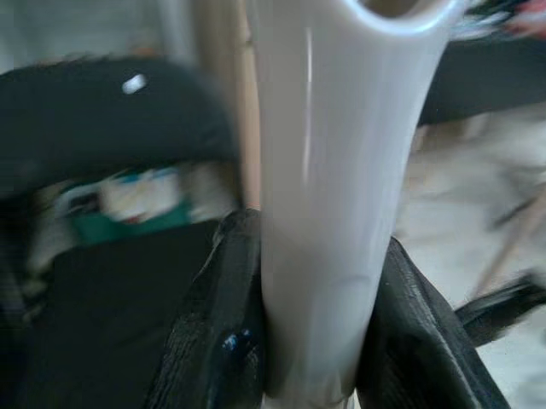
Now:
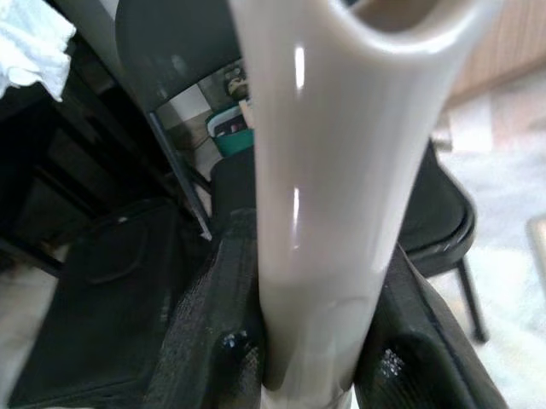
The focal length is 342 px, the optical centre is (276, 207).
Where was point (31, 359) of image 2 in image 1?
out of view
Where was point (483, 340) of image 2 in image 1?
out of view
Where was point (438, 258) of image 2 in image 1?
hidden
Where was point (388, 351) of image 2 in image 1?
on the gripper
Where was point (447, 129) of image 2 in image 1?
hidden
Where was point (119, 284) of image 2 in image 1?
out of view
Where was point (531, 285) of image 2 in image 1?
hidden
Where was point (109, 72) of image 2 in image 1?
out of view
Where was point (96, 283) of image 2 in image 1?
out of view
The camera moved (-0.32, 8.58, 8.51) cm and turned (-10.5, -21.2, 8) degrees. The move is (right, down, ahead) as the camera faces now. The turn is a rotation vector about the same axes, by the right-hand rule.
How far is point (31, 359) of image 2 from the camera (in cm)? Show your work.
In image 1: out of view, so can't triangulate
Estimated depth ≈ 81.8 cm
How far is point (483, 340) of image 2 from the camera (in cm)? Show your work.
In image 1: out of view, so can't triangulate
Estimated depth ≈ 70.3 cm
